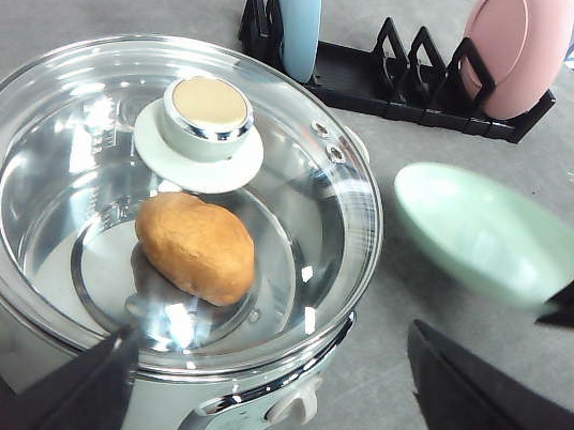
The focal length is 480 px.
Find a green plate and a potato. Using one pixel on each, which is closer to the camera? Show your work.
Green plate: pixel (500, 245), depth ≈ 44.5 cm
Potato: pixel (196, 243), depth ≈ 31.2 cm
Compare the depths: 31.2 < 44.5
Closer: potato
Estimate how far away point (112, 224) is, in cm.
37.1
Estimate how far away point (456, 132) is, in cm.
68.3
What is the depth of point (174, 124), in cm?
23.9
